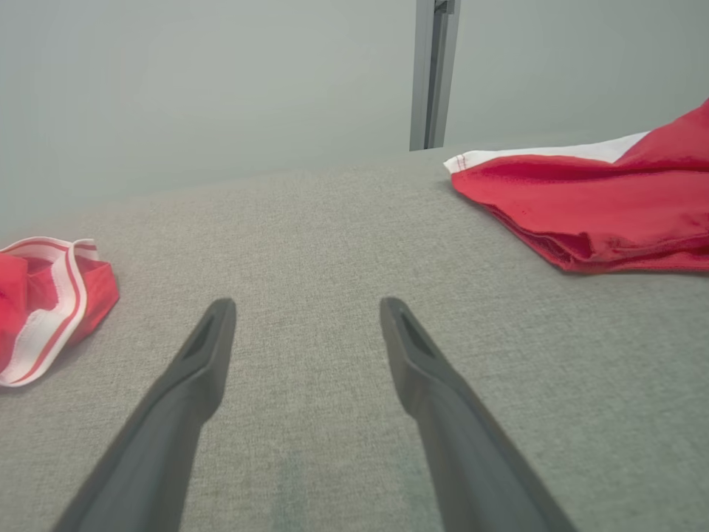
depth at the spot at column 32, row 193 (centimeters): 58.9
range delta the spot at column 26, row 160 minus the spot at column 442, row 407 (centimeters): 48.3
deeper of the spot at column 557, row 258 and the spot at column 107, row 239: spot at column 107, row 239
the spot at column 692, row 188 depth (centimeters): 23.4
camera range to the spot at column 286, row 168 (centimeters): 67.3
